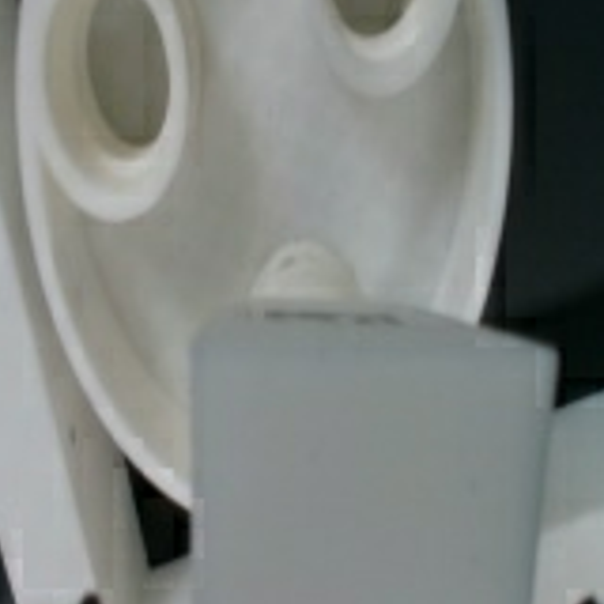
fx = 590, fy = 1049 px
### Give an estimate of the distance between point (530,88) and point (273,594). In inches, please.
about 4.3 in

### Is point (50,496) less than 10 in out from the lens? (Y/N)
Y

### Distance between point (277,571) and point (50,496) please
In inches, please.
about 3.3 in

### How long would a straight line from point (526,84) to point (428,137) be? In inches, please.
about 1.1 in

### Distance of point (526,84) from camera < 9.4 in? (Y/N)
Y

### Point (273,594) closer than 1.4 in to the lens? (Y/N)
N

